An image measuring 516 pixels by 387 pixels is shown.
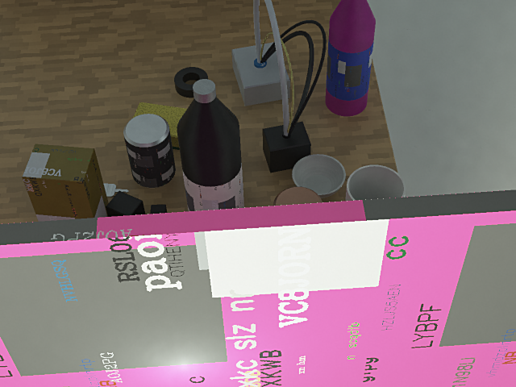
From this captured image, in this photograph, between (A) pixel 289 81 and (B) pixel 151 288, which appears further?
(A) pixel 289 81

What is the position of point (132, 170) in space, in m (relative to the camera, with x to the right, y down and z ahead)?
(-0.209, -0.038, 1.400)

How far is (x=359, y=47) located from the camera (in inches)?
54.53

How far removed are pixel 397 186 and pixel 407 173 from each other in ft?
4.040

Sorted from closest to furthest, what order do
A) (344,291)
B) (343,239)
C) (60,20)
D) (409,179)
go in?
(343,239)
(344,291)
(60,20)
(409,179)

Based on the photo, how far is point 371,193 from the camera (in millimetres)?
1352

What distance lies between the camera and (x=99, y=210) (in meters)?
1.313

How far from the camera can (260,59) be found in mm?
1520

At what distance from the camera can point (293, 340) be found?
0.764 m

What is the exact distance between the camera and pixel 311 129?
1492 mm

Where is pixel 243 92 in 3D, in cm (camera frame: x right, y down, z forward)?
(-2.7, -18.3, 151.8)

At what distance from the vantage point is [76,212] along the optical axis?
127.8cm

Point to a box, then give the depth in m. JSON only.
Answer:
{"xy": [64, 183], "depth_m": 1.226}

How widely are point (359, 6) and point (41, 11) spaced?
2.344ft

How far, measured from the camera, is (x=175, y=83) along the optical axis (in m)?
1.546

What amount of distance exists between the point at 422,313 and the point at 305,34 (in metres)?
0.800

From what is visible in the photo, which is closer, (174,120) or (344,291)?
(344,291)

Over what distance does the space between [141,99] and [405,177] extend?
116.4 cm
